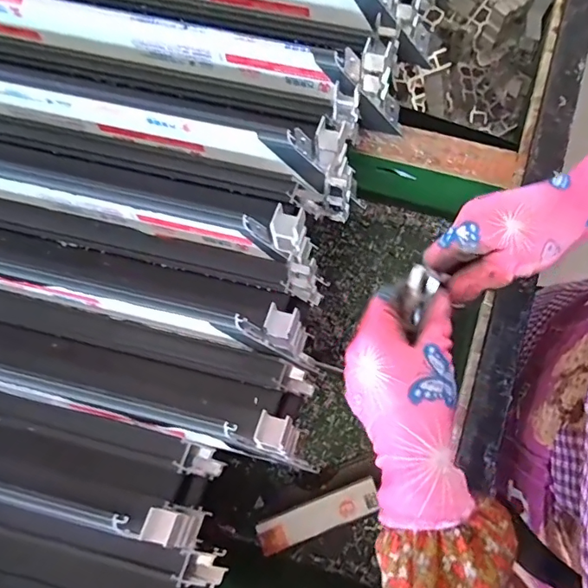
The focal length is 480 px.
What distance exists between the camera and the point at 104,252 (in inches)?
18.63

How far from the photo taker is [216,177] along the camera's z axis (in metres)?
0.47

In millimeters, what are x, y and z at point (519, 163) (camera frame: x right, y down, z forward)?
(232, -134, 466)

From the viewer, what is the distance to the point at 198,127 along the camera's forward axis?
1.465 feet

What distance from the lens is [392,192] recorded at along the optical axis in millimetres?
595

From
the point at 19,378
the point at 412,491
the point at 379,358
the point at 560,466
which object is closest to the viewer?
the point at 412,491

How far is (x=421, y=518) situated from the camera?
26.3 centimetres

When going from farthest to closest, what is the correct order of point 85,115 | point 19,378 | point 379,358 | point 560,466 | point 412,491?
1. point 85,115
2. point 19,378
3. point 560,466
4. point 379,358
5. point 412,491

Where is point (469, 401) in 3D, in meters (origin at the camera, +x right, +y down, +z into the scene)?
(0.165, 0.099, 0.433)

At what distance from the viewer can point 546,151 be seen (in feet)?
1.48

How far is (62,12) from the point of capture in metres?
0.48

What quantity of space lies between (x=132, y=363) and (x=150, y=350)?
0.02m

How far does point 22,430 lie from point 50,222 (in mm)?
187

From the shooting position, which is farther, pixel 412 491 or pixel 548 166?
pixel 548 166

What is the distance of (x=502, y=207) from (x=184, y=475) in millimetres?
335

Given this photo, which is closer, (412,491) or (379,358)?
(412,491)

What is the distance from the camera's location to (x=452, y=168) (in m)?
0.48

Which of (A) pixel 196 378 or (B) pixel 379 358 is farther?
(A) pixel 196 378

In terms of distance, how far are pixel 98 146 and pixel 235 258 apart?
179mm

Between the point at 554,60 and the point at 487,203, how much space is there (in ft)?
0.85

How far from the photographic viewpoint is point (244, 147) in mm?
449

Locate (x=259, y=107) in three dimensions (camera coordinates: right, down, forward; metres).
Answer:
(-0.030, -0.180, 0.473)

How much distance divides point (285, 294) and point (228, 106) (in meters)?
0.19
